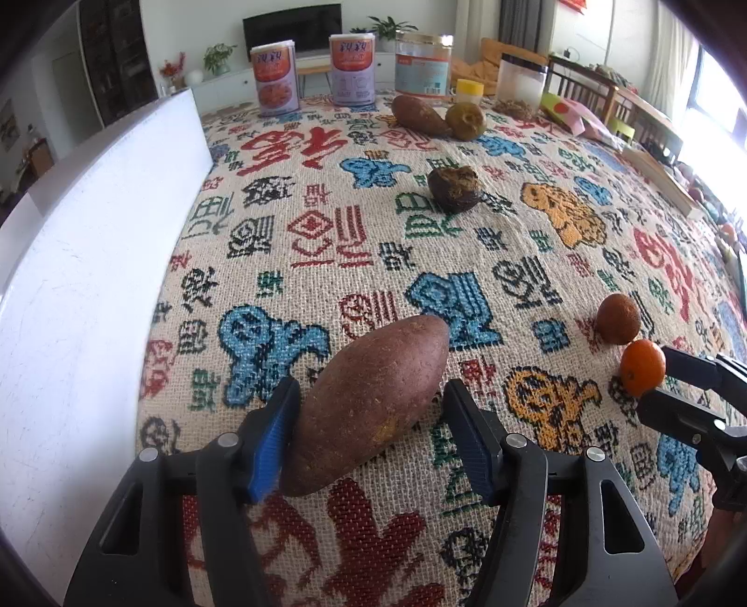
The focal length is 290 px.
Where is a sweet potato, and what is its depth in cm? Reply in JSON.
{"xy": [377, 386], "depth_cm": 9.1}
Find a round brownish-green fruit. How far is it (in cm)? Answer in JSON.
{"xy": [613, 308], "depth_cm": 12.5}
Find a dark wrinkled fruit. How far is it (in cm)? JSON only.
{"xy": [455, 188], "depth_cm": 18.5}
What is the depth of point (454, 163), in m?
0.242
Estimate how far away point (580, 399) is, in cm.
11.8
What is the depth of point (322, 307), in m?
0.152
